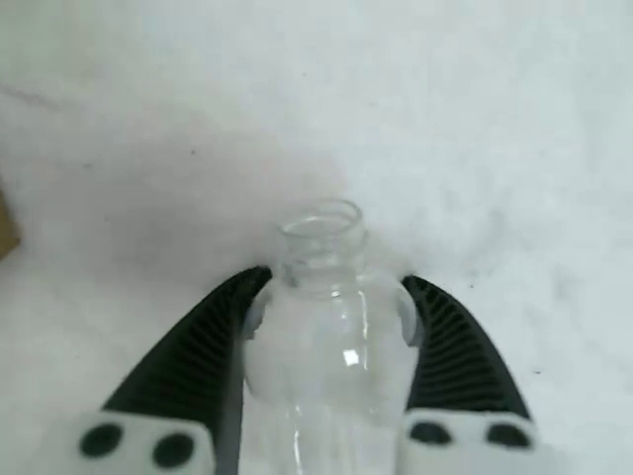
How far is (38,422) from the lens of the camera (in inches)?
6.74

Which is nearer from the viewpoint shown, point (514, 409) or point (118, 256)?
point (514, 409)

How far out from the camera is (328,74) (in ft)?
0.387

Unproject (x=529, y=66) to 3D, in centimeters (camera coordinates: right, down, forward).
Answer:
(5.5, -4.6, 12.0)

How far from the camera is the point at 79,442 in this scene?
0.240 feet

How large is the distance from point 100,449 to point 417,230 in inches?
3.91

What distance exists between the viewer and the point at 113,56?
115 mm

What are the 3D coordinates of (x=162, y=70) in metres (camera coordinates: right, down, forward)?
(-0.042, -0.043, 0.116)

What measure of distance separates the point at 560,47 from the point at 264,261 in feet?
0.335

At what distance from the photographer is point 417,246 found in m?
0.140

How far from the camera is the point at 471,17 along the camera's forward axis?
114mm

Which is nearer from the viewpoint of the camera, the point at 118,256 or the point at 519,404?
the point at 519,404

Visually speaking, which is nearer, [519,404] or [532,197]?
[519,404]

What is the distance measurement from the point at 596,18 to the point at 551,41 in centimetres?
1.2

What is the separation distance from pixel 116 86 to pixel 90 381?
106 mm

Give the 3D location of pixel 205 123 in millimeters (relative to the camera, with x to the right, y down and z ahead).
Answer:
(-32, -31, 122)

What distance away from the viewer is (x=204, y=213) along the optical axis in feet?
0.439

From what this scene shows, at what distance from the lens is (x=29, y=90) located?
11.8 cm

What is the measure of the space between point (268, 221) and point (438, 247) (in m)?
0.054

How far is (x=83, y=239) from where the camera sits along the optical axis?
13.8 cm

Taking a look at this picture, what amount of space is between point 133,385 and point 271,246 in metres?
0.060
